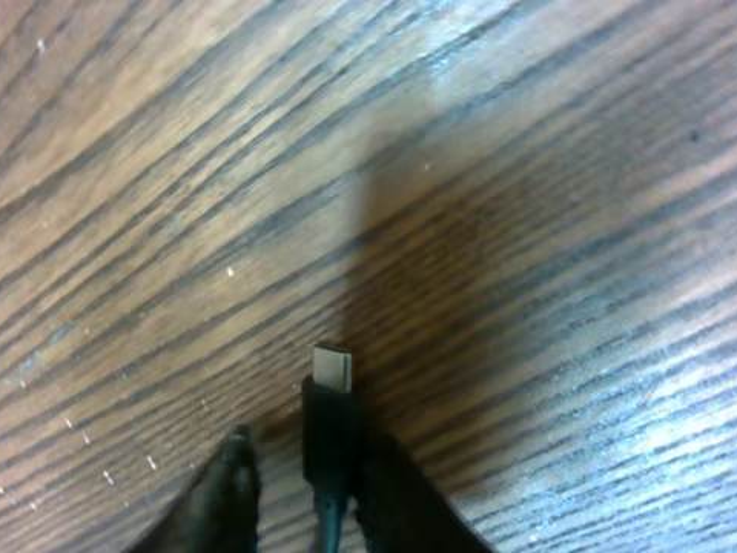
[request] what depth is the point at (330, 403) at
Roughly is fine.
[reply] Around 4 inches.
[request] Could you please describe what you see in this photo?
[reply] A slim black item with a flat, silvery metal tip, resembling a cable connector, sits at the bottom of the view between dark, blurry gripper fingers. Behind it is a brown, streaky wood-grain surface with a dark shadow, some shiny reflections and a few small pale specks.
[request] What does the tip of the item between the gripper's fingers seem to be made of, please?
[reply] Silvery metal
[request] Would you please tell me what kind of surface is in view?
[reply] It is a brown surface with dark, streaky wood grain and a slight shine.
